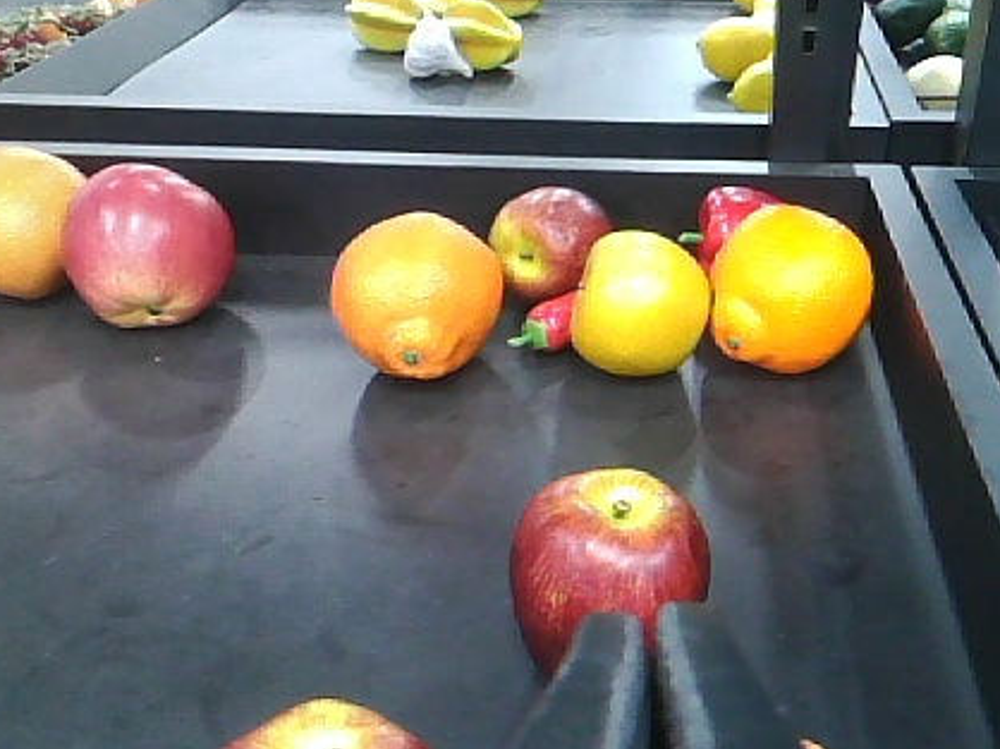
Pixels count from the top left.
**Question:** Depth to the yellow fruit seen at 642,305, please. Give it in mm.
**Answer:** about 635 mm

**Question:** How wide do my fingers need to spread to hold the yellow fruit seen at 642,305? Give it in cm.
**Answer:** about 7.0 cm

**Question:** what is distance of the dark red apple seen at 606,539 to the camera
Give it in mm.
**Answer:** about 423 mm

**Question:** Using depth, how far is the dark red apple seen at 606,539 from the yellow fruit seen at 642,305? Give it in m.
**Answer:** about 0.235 m

